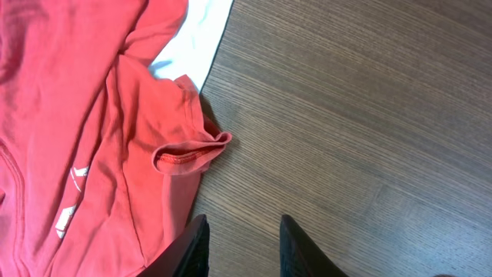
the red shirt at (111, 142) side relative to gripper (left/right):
Left.
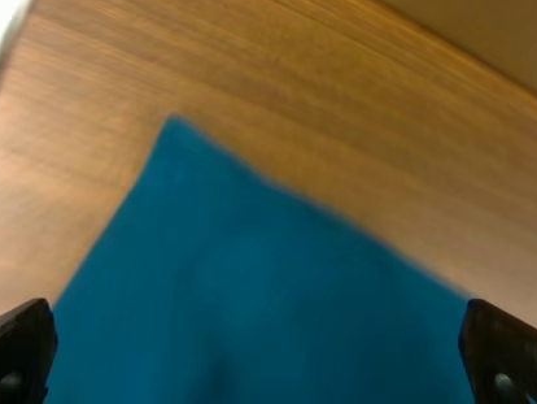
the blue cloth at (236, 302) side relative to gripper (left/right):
Left.
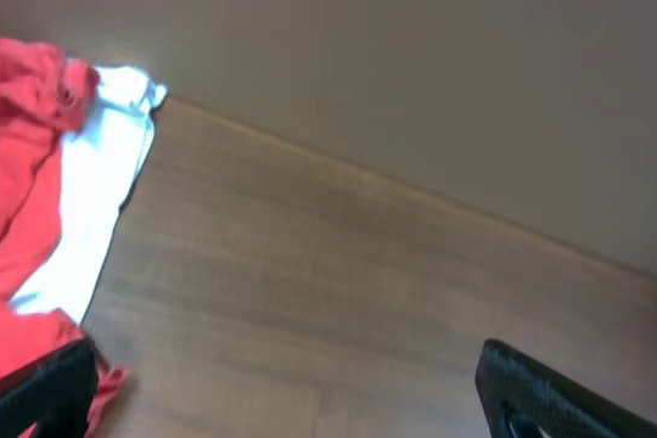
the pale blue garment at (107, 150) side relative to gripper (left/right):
Left.
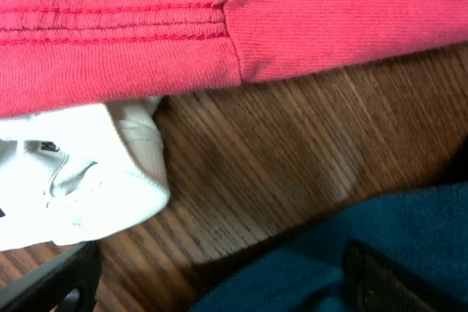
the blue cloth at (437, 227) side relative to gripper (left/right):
Right.
